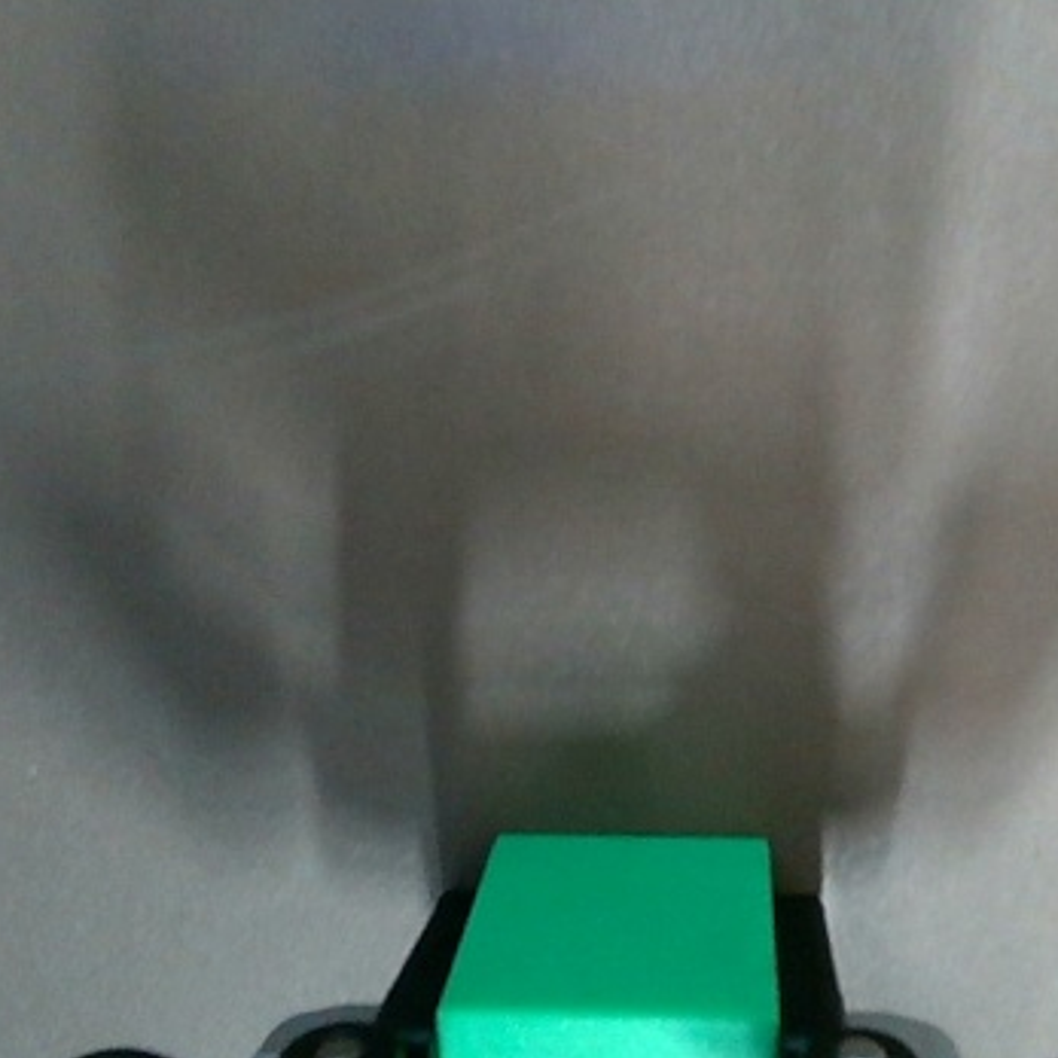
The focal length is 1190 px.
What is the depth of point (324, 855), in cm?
15.8
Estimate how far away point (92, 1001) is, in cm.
16.8
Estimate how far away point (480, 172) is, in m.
0.12
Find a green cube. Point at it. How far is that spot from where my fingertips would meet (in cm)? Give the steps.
Where the fingertips would meet: at (630, 1011), depth ~ 16.4 cm
Green cube: at (611, 995), depth ~ 12.3 cm
Ahead = object depth - fingertip depth = 12.3 - 16.4 = -4.1 cm
Right of the fingertips ~ 0.1 cm
Down from the fingertips ~ -1.7 cm
Total distance = sqrt(ahead**2 + right**2 + down**2) = sqrt((-4.1)**2 + 0.1**2 + (-1.7)**2) = 4.4 cm
